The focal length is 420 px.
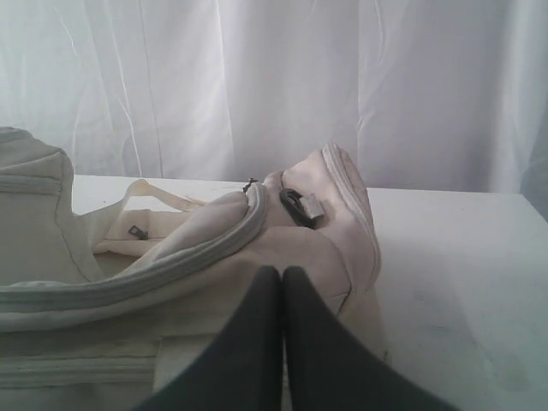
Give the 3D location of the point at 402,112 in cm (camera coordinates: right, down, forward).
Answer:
(23.2, -13.5, 76.2)

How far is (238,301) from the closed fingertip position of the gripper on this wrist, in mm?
119

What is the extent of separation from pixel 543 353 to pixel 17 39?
997 mm

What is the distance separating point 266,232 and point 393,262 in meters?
0.316

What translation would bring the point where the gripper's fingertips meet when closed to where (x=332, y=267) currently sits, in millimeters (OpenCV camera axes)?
(34, 14, 131)

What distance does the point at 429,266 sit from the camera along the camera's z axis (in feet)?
1.709

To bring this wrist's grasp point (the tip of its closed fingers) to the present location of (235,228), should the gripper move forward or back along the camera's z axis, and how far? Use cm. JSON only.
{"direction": "forward", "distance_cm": 12.9}

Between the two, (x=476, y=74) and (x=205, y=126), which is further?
(x=205, y=126)

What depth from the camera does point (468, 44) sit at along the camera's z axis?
705 mm

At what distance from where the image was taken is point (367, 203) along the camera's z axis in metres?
0.344

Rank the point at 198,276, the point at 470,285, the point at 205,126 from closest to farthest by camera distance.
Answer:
the point at 198,276 → the point at 470,285 → the point at 205,126

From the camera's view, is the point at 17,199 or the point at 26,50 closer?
the point at 17,199

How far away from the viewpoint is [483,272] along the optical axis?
506 mm

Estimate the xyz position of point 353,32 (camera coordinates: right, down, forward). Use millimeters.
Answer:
(137, -263, 723)

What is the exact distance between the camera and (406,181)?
0.816 metres

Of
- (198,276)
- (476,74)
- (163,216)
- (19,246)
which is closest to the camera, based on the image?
(198,276)

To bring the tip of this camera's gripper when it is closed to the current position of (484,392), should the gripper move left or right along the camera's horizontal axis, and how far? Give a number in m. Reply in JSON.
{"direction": "right", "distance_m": 0.172}

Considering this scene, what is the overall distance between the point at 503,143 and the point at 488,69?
0.434ft

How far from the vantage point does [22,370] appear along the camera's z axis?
25.4cm

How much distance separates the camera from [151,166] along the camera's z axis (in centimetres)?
90.5

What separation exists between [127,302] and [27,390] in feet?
0.374

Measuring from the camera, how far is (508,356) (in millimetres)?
384

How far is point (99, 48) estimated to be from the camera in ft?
2.713

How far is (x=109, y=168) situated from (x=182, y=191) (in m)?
0.267

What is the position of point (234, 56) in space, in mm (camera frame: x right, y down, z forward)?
(-71, -241, 773)

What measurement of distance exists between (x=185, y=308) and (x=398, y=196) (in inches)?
21.72

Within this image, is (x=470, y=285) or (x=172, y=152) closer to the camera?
(x=470, y=285)
